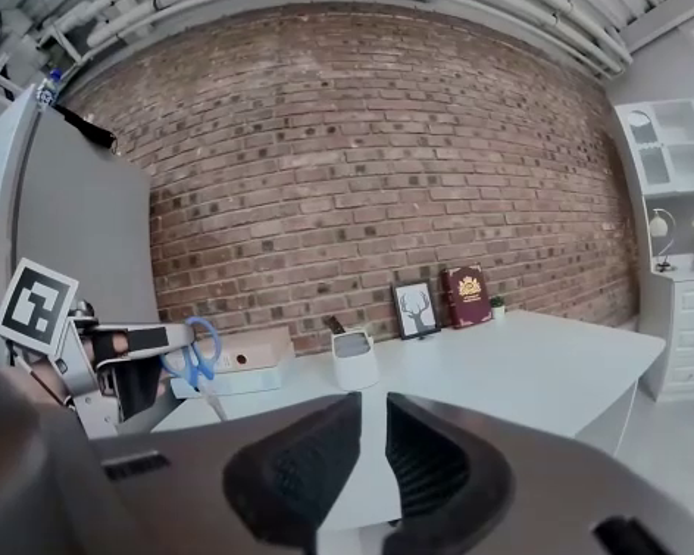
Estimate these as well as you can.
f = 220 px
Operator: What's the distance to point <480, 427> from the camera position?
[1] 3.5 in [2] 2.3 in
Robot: 2
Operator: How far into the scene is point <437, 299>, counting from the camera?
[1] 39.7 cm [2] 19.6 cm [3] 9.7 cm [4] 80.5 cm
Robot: 4
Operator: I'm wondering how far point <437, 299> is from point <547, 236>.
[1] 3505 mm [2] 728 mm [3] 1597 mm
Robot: 2
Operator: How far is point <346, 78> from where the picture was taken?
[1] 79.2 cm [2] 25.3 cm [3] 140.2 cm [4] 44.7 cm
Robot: 1
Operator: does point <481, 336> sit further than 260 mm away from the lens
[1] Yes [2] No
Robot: 1
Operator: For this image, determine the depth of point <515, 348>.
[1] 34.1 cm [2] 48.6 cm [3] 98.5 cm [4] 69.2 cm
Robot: 2
